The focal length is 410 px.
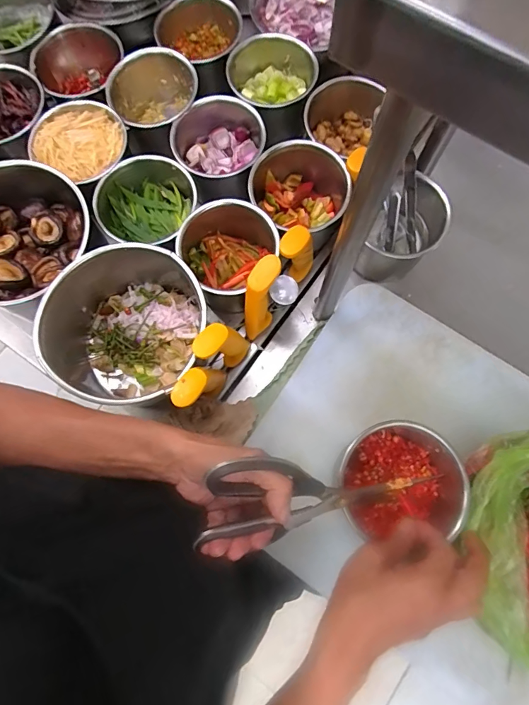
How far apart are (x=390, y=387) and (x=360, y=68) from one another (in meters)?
0.38

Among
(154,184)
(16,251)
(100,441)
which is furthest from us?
(154,184)

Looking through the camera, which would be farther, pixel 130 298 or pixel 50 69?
pixel 50 69

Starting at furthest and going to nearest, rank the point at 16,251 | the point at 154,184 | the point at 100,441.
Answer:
the point at 154,184 → the point at 16,251 → the point at 100,441

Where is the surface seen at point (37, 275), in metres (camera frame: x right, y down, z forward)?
(-0.269, -0.091, 0.490)

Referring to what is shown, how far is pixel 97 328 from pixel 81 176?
0.19 m

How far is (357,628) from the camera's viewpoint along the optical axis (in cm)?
31.5

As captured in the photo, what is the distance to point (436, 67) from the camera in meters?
0.17

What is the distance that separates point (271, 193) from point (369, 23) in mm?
401

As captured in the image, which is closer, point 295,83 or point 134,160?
point 134,160

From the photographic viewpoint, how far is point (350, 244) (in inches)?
13.88

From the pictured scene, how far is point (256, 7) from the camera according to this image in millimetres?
582

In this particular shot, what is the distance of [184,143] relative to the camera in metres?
0.57

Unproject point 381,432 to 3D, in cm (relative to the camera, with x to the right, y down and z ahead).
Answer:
(13.1, 9.0, 46.1)

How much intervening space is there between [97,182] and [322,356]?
34.7 cm

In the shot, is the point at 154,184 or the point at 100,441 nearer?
the point at 100,441

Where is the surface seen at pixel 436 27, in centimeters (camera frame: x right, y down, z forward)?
(6.5, -12.3, 15.6)

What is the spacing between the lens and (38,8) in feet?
1.96

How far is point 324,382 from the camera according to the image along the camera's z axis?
1.646 feet

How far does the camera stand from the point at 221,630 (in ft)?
1.03

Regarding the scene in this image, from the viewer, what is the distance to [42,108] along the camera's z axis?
53.4cm

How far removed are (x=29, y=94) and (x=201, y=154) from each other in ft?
0.82

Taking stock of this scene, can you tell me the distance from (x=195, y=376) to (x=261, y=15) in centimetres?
53.8
